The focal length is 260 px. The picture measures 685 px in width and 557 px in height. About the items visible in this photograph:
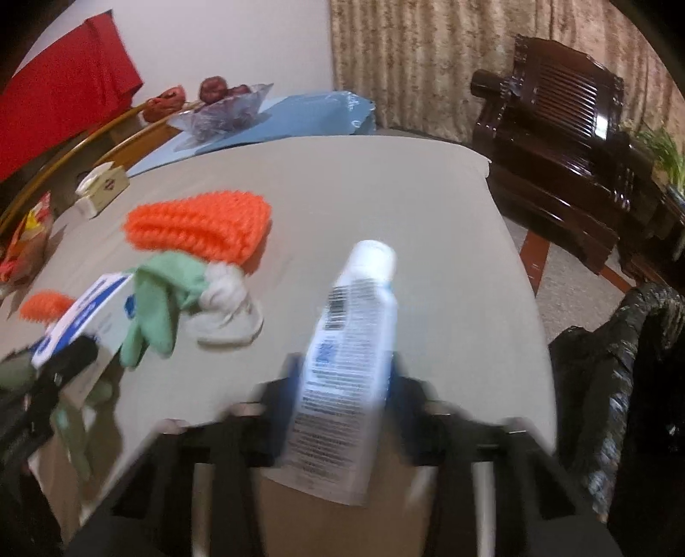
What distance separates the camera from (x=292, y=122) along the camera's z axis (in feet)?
1.496

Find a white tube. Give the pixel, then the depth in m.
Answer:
(346, 364), 0.108 m

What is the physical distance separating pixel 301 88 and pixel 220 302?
91.05 inches

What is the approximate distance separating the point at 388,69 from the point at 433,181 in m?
2.105

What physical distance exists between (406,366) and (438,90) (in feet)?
6.988

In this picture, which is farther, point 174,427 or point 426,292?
point 426,292

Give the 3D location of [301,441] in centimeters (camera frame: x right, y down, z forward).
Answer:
(-1.7, 6.1, 9.5)

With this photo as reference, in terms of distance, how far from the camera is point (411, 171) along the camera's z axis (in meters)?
0.261

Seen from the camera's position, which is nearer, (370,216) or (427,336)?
(427,336)

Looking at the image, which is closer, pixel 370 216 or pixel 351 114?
pixel 370 216

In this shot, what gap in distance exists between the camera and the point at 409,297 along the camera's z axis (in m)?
0.155

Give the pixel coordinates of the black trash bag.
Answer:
(620, 385)

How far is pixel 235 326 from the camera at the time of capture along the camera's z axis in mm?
136

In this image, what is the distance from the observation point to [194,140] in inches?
20.53

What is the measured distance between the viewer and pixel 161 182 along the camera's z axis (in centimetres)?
35.2

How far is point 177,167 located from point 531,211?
1.240 meters

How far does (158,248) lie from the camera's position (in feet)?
0.476

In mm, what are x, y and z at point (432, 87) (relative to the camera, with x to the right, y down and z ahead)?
(673, -1536, 1444)

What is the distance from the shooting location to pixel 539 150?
0.725 m
